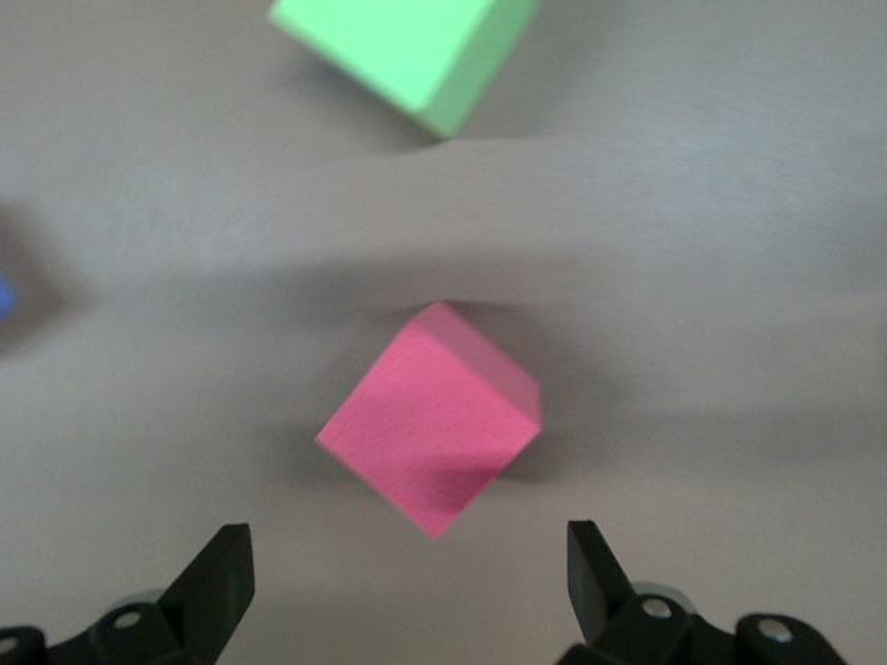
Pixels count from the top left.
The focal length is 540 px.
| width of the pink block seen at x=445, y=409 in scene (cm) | 6 |
